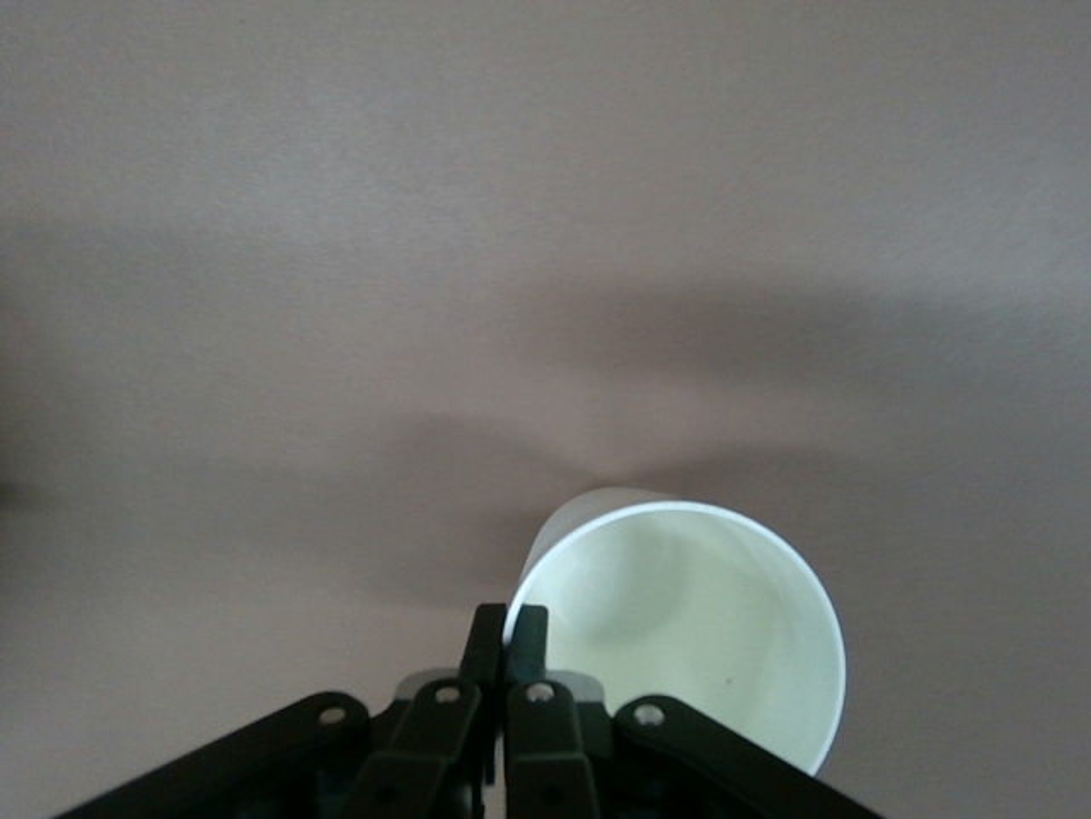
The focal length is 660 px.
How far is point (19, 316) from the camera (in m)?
0.239
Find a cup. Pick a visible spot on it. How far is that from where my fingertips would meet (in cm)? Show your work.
Where the fingertips would meet: pixel (509, 666), depth ≈ 16.4 cm
Cup: pixel (675, 598), depth ≈ 22.1 cm
Ahead = object depth - fingertip depth = 22.1 - 16.4 = 5.7 cm
Right of the fingertips ≈ 5.2 cm
Down from the fingertips ≈ -0.2 cm
Straight-line distance = √(ahead² + right² + down²) = √(5.7² + 5.2² + (-0.2)²) = 7.7 cm
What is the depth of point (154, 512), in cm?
25.4
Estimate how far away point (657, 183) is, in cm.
21.9
